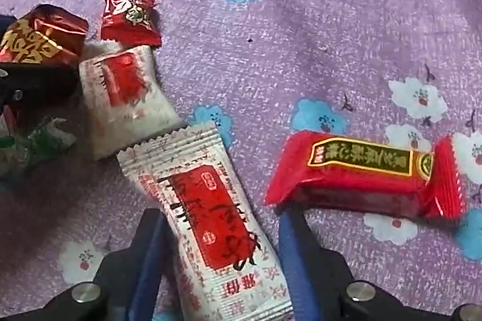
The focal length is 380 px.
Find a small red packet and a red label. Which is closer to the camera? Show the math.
Small red packet: at (127, 19), depth ≈ 18.3 cm
Red label: at (227, 243), depth ≈ 12.0 cm
Depths: 12.0 < 18.3
Answer: red label
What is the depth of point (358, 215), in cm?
12.7
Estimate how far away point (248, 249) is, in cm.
11.9
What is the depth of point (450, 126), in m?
0.143
